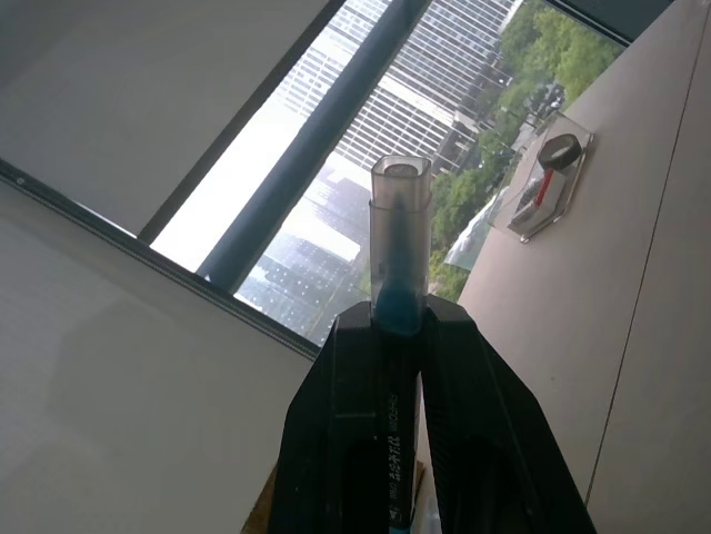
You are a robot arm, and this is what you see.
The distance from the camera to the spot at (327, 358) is 7.6cm.
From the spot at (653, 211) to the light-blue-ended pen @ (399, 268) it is 30.9cm.
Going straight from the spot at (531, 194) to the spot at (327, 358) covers 52.0cm.
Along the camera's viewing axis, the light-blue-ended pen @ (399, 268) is 8.2cm out.
